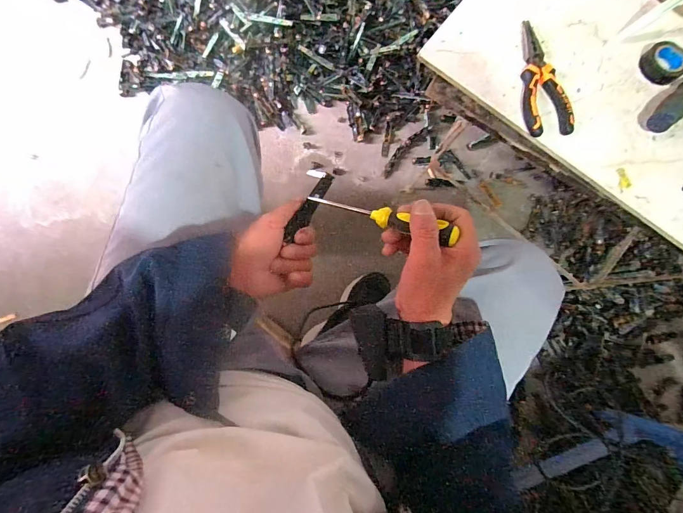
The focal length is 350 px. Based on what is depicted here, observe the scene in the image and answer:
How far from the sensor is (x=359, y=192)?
2.926ft

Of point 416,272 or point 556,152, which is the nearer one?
point 416,272

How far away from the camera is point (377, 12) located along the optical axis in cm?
89.6

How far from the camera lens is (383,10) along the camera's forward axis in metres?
0.900

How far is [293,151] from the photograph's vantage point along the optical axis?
880mm

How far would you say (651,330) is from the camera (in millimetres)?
811

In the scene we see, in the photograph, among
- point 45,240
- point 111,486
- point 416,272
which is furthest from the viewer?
point 45,240

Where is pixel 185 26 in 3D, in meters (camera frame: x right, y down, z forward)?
(-0.378, -0.556, 0.847)

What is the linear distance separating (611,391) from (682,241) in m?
0.516

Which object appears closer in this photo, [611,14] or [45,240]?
[611,14]

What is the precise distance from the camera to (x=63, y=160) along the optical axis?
0.838m

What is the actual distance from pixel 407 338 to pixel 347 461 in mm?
118

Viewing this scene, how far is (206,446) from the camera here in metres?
0.265

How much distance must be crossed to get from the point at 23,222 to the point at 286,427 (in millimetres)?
861

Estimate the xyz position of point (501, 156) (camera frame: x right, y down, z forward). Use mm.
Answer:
(405, -253, 899)

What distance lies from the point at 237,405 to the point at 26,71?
109.4 cm

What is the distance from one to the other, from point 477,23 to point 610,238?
0.666m

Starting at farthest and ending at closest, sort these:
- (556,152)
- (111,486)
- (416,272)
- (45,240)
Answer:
1. (45,240)
2. (556,152)
3. (416,272)
4. (111,486)

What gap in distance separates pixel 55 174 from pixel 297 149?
569mm

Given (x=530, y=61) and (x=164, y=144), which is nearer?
(x=164, y=144)

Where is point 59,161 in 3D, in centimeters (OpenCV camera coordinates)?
(-67.5, -22.8, 84.0)

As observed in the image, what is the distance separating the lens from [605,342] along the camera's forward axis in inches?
32.36

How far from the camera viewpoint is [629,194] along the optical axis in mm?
444
